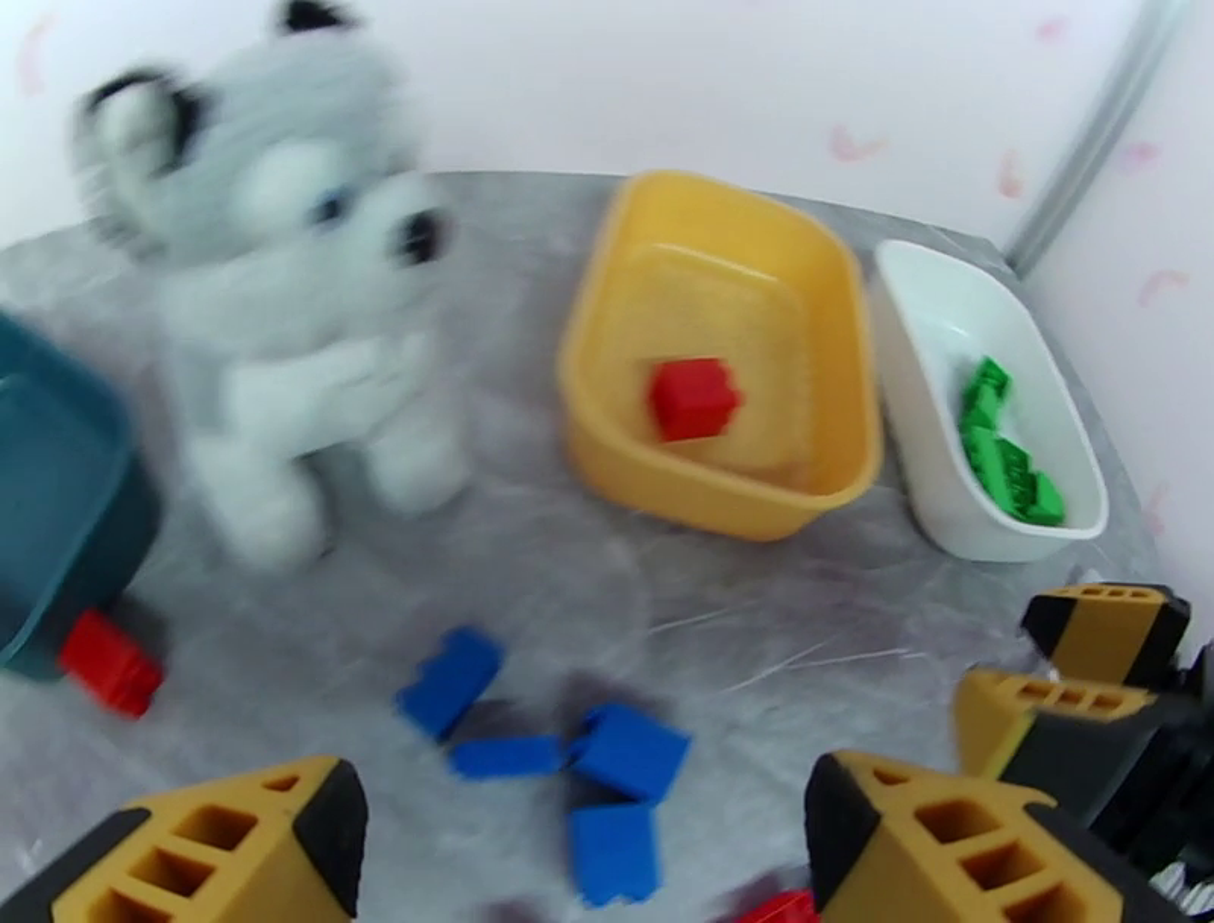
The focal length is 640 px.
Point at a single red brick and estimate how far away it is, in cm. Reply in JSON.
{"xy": [695, 398], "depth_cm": 33.0}
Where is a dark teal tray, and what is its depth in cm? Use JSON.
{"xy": [61, 503], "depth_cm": 26.2}
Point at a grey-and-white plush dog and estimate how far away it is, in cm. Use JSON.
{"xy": [289, 305], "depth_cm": 16.5}
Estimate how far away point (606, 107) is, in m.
0.43
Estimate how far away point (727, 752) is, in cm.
27.2
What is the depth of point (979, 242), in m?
0.59
